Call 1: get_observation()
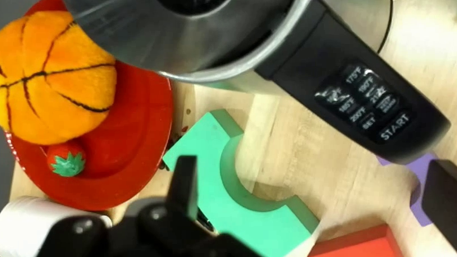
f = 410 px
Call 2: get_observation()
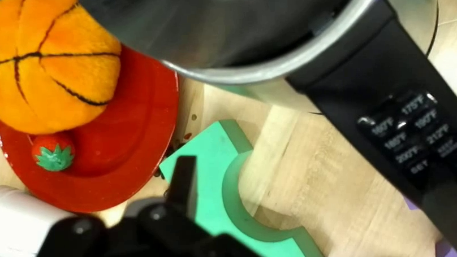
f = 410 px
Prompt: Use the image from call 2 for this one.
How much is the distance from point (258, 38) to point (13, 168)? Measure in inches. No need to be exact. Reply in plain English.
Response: It's about 17 inches.

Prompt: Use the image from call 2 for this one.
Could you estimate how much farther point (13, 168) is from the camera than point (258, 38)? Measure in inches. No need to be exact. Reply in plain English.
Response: Around 14 inches deeper.

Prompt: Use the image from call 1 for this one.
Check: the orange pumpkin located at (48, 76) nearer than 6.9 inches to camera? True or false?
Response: False

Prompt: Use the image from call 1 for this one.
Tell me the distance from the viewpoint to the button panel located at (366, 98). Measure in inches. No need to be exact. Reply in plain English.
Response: 7 inches or so.

